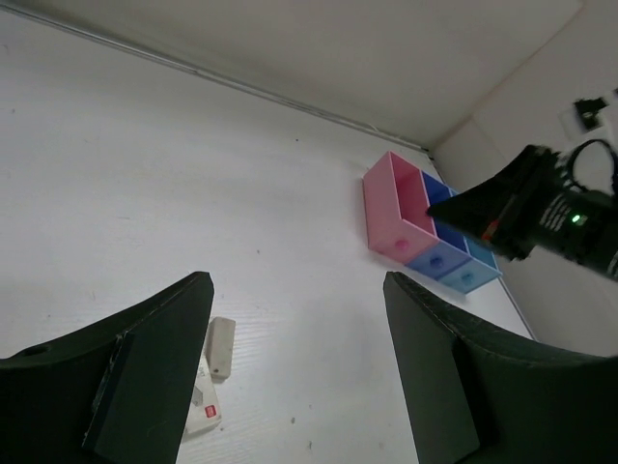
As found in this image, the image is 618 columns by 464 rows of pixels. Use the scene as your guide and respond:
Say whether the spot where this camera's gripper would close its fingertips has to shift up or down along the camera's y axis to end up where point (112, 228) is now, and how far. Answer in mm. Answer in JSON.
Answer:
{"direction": "up", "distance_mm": 24}

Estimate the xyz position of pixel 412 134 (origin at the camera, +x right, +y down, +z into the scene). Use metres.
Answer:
(0.246, -0.249, 0.916)

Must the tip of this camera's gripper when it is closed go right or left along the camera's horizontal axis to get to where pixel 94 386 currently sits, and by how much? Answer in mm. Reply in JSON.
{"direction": "left", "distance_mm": 34}

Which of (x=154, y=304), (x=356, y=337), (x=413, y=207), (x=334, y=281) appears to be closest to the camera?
(x=154, y=304)

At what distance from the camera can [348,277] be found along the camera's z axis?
0.503 m

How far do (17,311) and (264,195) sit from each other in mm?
292

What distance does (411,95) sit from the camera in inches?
31.33

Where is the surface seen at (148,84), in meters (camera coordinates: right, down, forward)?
(-0.213, -0.199, 0.488)

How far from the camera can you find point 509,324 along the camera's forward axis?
692 millimetres

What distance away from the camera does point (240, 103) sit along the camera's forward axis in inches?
23.04

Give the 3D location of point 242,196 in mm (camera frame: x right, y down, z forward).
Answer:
(-86, -51, 473)

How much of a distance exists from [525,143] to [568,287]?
308 mm

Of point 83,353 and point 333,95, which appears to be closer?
point 83,353

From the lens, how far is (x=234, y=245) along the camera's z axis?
423 millimetres

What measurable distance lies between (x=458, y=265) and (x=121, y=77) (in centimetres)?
54.1

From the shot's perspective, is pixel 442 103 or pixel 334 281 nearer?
pixel 334 281

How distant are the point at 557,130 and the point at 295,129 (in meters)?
0.531

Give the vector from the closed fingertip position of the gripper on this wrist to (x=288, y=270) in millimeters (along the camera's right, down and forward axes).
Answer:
(-22, 22, 299)

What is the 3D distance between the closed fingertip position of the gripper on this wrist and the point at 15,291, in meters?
0.251

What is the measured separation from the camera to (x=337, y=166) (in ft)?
2.111

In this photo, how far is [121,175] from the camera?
38.7 cm

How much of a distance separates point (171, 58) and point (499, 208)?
0.502 meters

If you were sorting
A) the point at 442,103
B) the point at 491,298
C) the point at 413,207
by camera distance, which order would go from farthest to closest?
the point at 442,103
the point at 491,298
the point at 413,207

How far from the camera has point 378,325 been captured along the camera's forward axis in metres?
0.486

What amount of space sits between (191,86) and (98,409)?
1.795 feet

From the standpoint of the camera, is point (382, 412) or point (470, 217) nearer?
point (470, 217)

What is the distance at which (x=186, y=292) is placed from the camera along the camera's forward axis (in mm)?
118
